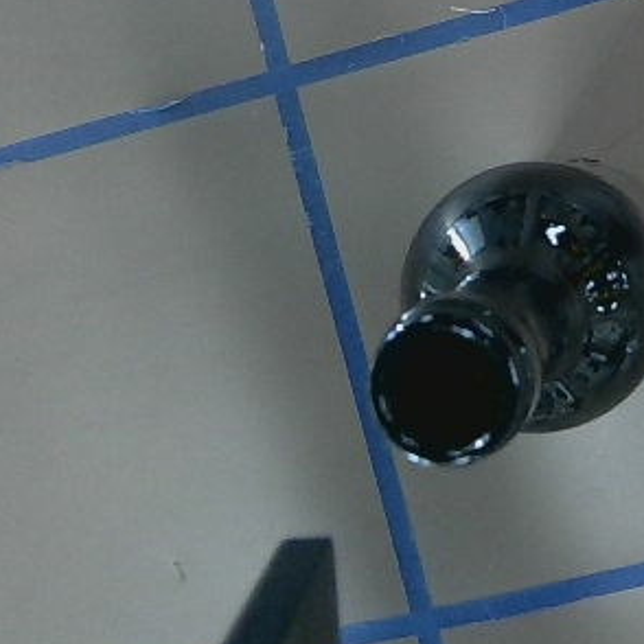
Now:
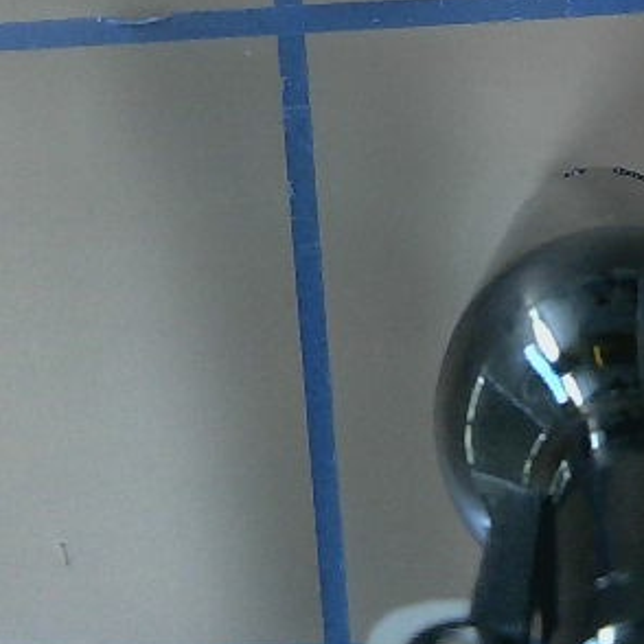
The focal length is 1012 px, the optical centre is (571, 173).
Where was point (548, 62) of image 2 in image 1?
[498, 69]
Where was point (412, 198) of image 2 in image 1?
[409, 206]
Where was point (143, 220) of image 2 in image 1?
[194, 270]
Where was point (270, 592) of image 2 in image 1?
[356, 573]
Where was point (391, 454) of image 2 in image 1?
hidden
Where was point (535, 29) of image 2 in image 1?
[482, 44]
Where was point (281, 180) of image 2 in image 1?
[299, 214]
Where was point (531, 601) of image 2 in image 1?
on the gripper
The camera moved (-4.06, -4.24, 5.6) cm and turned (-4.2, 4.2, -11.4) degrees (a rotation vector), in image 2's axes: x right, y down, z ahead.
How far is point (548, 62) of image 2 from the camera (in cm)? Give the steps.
Match in image 1: (498, 69)
Lens distortion: small
With the camera's turn undone = (498, 69) rotated by (4.2, -4.2, 11.4) degrees = (452, -27)
Parallax in x = 452 − 548 = -96 px
Pixels from centre = 452 − 571 = -119 px
Depth = (focal length × move right − pixels from centre × move ahead) ÷ parallax = (1012 × (-4.06) − (-119) × 5.6) ÷ (-96) = (-4108.72 − (-666.4)) ÷ (-96) = -3442.32 ÷ (-96) = 35.9 cm
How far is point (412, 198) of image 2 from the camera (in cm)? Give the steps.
Match in image 1: (409, 206)
Lens distortion: small
With the camera's turn undone = (409, 206) rotated by (4.2, -4.2, 11.4) degrees = (336, 92)
Parallax in y = 92 − 198 = -106 px
Pixels from centre = 92 − 173 = -81 px
Depth = (focal length × move down − pixels from centre × move ahead) ÷ parallax = (1012 × (-4.24) − (-81) × 5.6) ÷ (-106) = (-4290.88 − (-453.6)) ÷ (-106) = -3837.28 ÷ (-106) = 36.2 cm
